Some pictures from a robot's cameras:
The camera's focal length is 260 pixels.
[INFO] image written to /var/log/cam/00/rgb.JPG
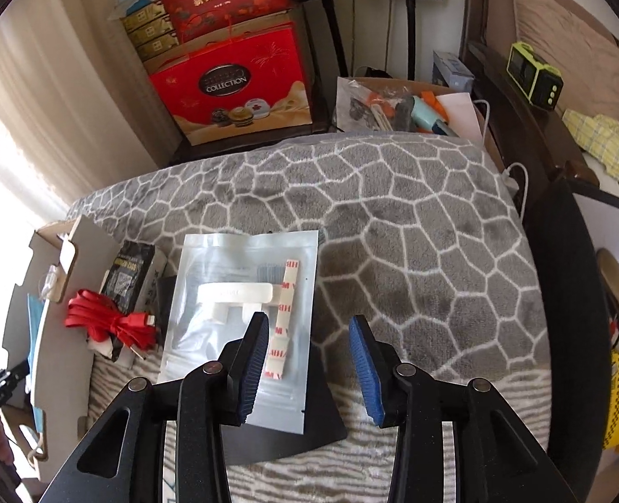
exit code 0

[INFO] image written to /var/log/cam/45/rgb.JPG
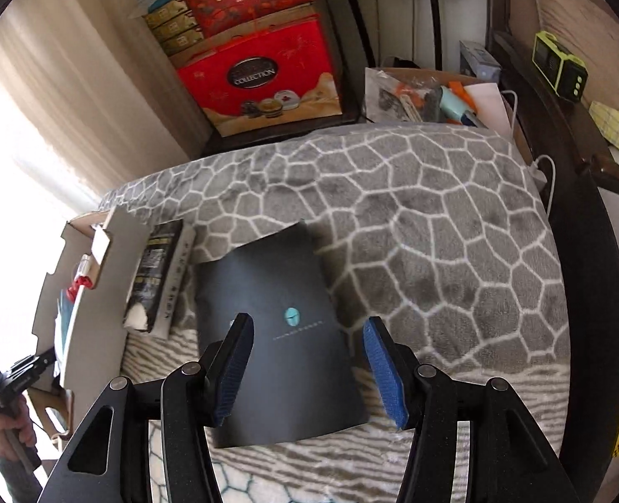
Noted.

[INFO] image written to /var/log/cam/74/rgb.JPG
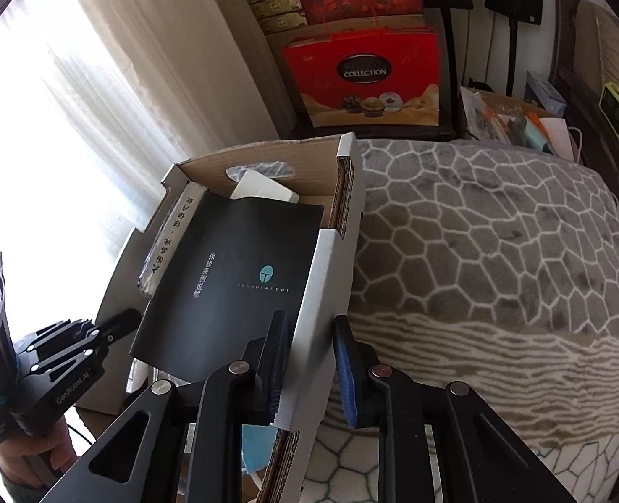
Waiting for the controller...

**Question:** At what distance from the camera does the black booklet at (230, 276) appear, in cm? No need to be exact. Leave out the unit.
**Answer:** 16

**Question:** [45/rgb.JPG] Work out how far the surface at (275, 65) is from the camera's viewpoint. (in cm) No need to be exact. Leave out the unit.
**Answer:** 42

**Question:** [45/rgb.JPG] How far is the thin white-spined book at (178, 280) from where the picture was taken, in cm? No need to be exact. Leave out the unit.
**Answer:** 19

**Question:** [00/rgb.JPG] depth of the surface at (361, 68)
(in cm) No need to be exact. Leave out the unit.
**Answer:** 72

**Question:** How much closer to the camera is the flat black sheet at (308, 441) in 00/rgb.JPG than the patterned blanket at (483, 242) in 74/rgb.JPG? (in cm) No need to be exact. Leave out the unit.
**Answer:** 6

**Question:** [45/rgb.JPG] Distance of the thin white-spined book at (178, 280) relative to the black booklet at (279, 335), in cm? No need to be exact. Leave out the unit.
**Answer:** 10

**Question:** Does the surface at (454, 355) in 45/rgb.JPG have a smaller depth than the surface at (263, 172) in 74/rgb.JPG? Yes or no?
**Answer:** Yes

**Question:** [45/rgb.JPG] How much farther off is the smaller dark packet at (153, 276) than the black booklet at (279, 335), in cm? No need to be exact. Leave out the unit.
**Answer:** 3

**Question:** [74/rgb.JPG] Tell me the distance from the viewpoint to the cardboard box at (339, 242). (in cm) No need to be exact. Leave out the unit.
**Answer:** 13

